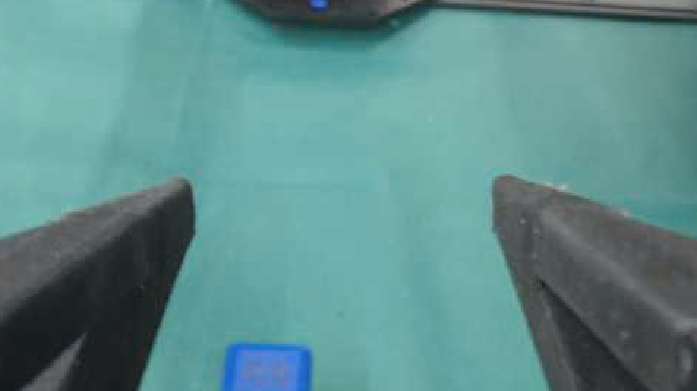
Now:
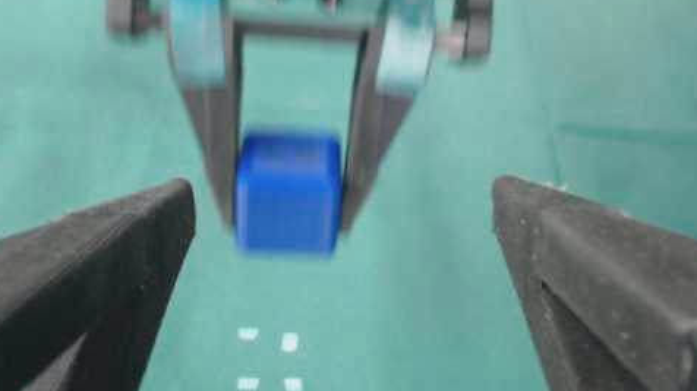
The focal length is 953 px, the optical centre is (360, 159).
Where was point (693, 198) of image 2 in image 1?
hidden
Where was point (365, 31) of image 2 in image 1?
moved
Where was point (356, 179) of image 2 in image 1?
moved
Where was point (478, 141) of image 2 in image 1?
[467, 212]
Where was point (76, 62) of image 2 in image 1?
[80, 137]
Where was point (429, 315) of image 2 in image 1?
[420, 381]
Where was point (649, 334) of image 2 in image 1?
on the gripper
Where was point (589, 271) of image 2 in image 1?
on the gripper
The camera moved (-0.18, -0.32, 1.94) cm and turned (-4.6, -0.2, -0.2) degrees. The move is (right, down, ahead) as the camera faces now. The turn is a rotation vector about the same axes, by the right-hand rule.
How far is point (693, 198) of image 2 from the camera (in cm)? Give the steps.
In image 1: hidden, so can't triangulate
Depth ~ 55.0 cm
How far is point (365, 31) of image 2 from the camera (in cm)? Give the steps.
In image 1: it moved, so can't triangulate
Depth ~ 29.6 cm
